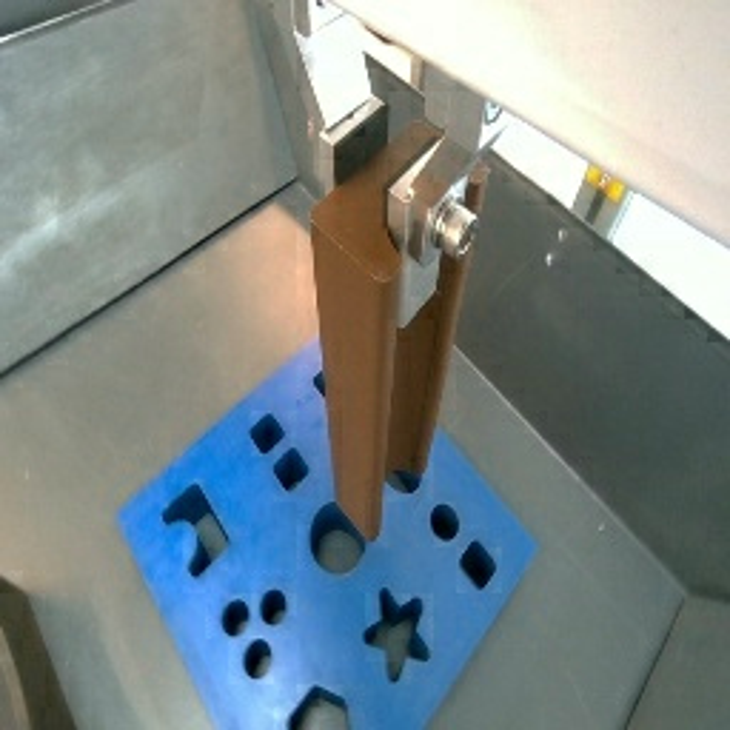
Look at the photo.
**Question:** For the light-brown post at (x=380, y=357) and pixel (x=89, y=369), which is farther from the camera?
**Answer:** pixel (x=89, y=369)

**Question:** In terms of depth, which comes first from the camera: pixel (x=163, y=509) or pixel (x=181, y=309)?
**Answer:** pixel (x=163, y=509)

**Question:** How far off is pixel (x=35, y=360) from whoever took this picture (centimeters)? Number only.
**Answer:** 44.8

